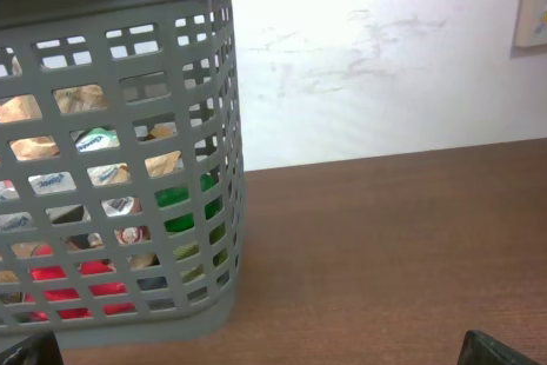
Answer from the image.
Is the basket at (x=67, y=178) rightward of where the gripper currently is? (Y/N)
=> N
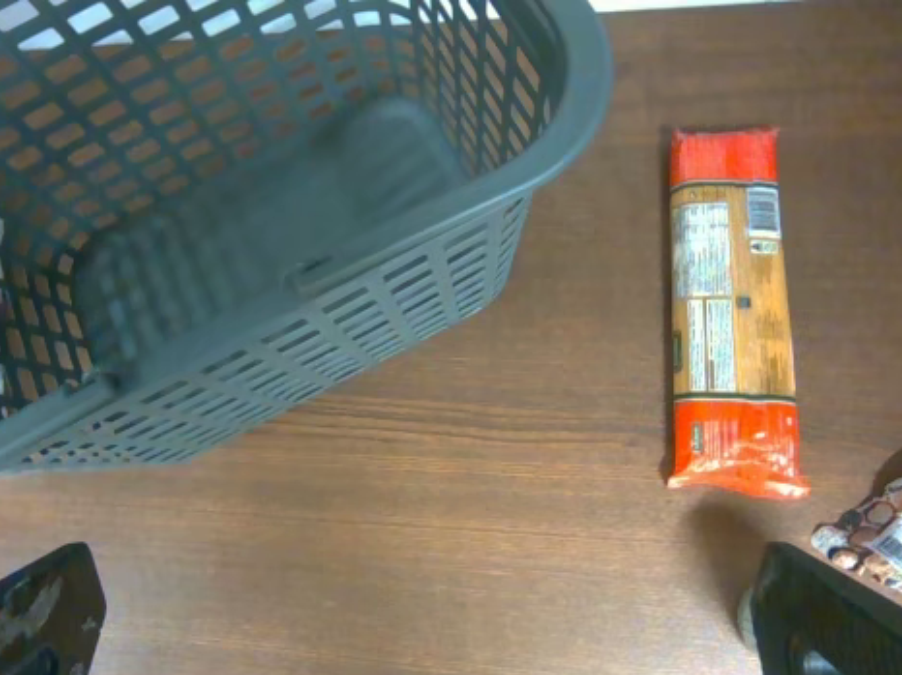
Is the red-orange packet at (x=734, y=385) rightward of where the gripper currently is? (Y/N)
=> Y
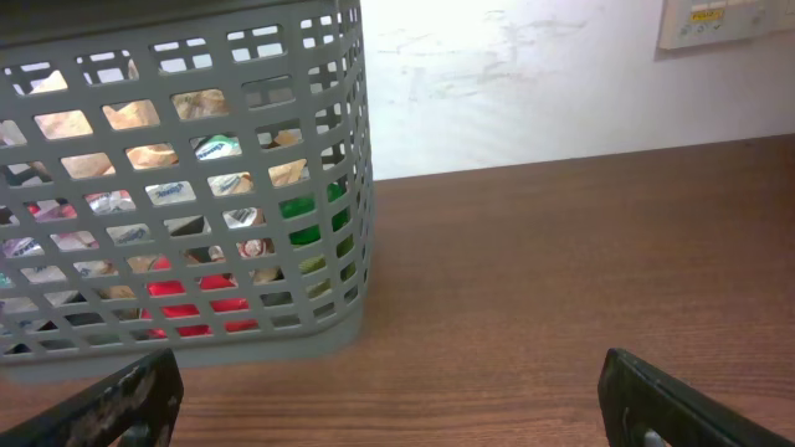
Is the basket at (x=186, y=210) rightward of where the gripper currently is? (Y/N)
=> N
